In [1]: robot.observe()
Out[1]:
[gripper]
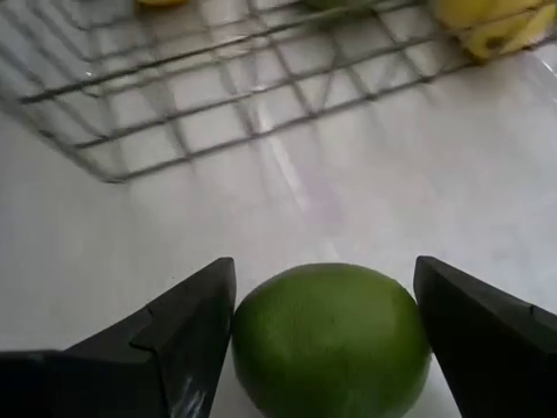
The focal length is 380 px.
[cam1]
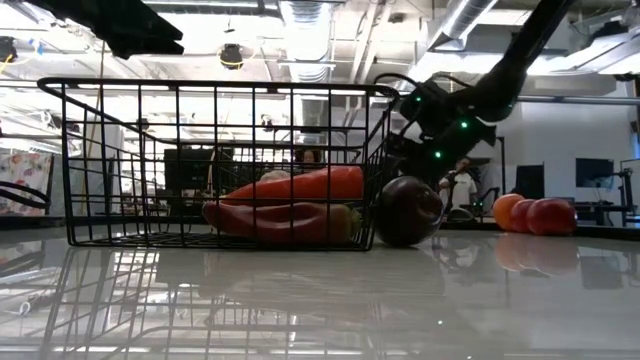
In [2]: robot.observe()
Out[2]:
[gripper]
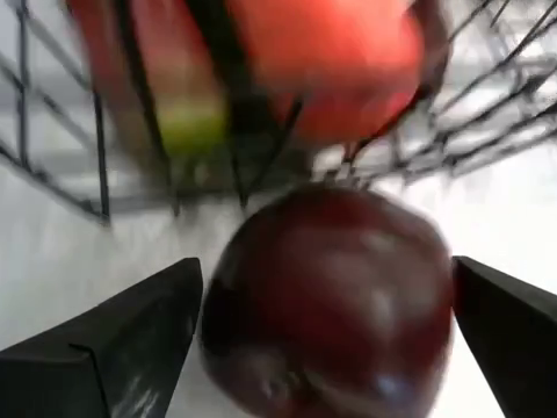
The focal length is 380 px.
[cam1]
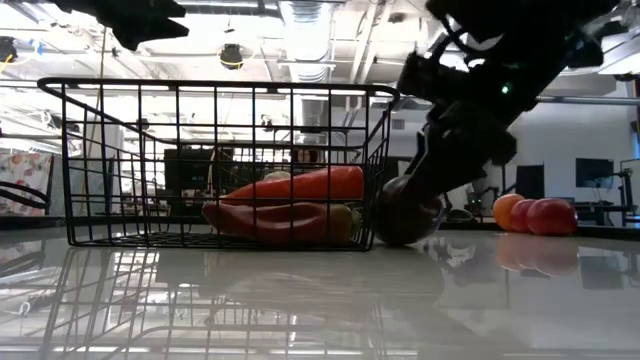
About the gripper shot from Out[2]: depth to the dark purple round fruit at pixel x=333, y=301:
85 millimeters.
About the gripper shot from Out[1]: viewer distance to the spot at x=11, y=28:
204 millimeters.
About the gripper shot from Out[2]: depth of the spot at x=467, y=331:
95 millimeters.
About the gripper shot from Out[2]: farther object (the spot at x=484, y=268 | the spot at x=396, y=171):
The spot at x=396, y=171.
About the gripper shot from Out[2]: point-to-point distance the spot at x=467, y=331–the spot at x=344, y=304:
37 millimeters.
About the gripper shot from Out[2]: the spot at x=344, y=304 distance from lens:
85 millimeters.
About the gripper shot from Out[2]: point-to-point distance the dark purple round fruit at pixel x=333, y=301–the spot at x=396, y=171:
114 millimeters.
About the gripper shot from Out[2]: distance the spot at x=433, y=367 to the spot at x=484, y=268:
28 millimeters.
